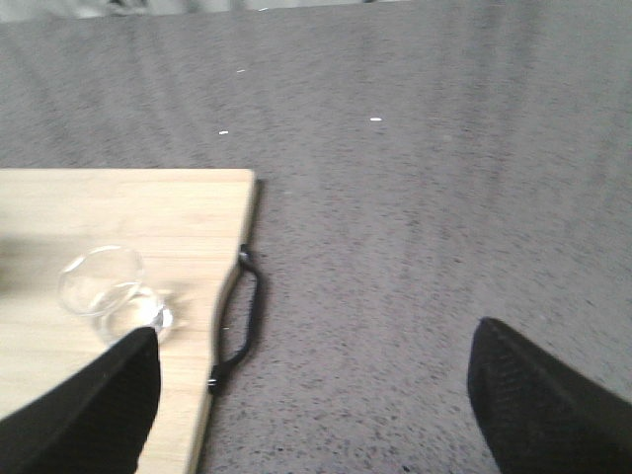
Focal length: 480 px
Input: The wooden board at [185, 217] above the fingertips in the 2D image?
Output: yes
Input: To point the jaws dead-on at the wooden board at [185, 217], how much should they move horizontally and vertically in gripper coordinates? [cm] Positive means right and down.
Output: (-10.5, 5.9)
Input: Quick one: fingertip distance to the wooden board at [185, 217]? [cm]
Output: 29.6
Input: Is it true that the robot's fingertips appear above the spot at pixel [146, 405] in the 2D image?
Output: yes
